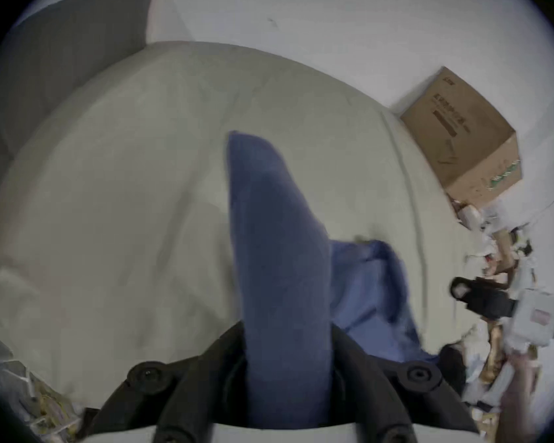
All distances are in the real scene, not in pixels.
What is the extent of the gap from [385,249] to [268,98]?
1.365 ft

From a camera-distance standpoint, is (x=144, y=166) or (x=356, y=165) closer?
(x=144, y=166)

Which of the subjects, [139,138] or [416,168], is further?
[416,168]

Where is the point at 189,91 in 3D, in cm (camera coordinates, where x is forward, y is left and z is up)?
(32.1, 19.5, 28.8)

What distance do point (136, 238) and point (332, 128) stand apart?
46.0 centimetres

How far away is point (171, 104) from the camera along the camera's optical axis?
0.933 ft

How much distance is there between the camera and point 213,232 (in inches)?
8.16

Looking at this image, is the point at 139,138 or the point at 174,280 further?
the point at 139,138

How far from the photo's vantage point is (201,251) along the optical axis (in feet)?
0.633

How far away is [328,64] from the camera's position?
707mm

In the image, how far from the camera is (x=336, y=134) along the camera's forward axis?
41.2cm

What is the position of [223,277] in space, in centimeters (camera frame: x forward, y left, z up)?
(18.9, 5.7, -5.9)

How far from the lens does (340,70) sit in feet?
2.393

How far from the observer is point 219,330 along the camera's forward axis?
0.162 metres

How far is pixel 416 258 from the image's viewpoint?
0.321 metres

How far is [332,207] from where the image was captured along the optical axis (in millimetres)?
290

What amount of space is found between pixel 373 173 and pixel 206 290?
0.408m

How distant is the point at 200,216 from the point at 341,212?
0.212 meters

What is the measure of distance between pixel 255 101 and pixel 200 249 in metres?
0.348

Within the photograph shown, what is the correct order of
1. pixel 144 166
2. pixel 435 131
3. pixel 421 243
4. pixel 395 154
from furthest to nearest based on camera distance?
pixel 435 131
pixel 395 154
pixel 421 243
pixel 144 166

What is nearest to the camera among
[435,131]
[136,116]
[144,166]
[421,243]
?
[144,166]

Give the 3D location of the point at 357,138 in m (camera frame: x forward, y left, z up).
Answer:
(0.449, -0.219, 0.229)

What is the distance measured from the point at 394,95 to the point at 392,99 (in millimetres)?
27
